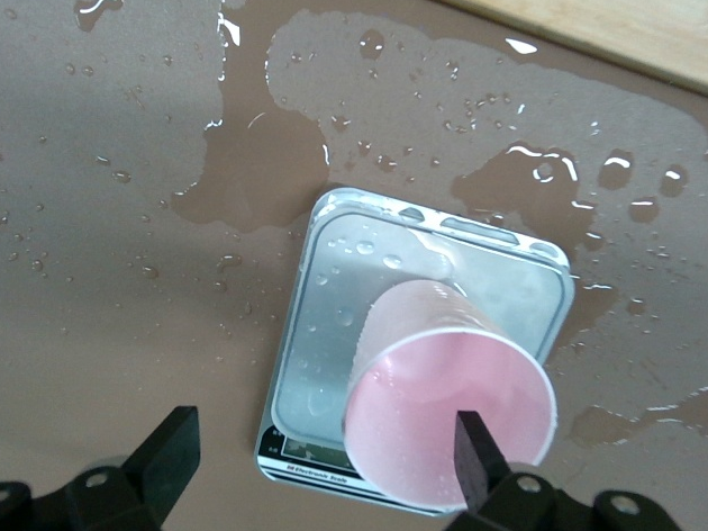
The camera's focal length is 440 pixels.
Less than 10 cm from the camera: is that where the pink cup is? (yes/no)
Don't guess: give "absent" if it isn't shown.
no
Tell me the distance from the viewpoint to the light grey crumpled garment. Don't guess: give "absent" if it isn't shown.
absent
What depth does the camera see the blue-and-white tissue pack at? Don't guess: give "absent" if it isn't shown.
absent
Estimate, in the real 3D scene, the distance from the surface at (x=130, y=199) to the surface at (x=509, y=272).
21.9 cm
